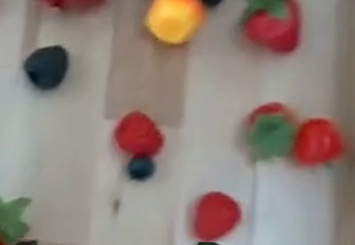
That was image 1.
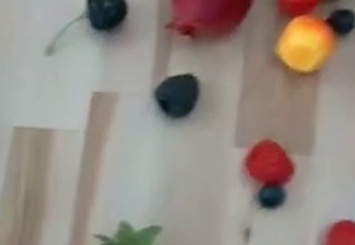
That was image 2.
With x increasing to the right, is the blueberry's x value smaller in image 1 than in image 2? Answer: yes
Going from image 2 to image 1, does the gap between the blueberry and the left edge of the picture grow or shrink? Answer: shrink
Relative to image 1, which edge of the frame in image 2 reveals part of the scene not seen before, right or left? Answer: left
